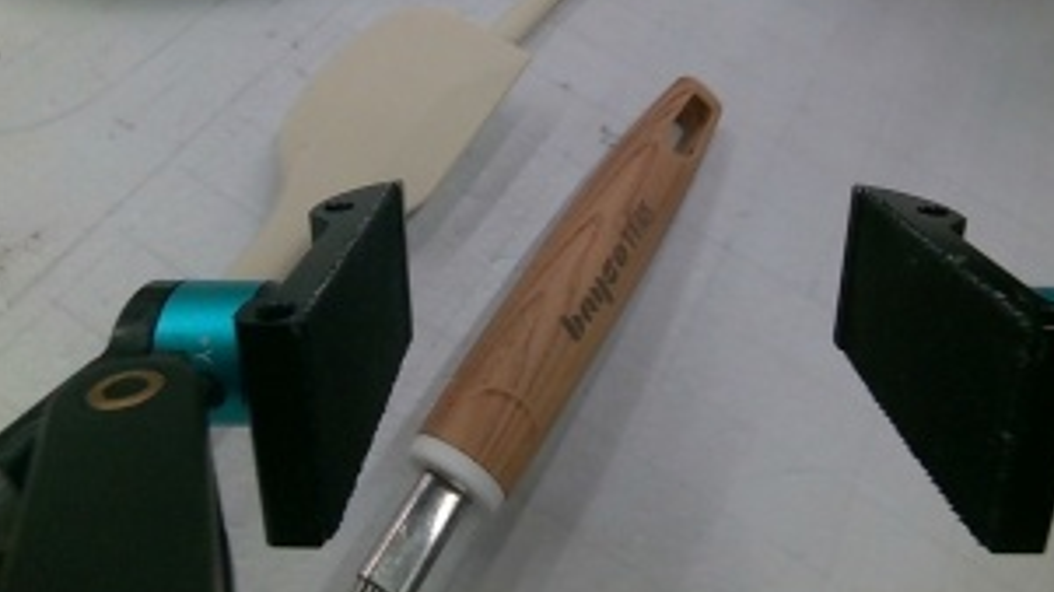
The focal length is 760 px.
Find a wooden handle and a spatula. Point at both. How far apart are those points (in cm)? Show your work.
Wooden handle: pixel (512, 383), depth ≈ 14.2 cm
Spatula: pixel (390, 110), depth ≈ 17.9 cm
Difference across the image ≈ 6.3 cm
Depth difference = 17.9 - 14.2 = 3.7 cm
Distance = sqrt(difference across the image^2 + depth difference^2) = sqrt(6.3^2 + 3.7^2) = 7.3 cm
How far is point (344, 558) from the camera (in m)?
0.143
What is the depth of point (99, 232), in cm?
16.8
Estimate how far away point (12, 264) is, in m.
0.161
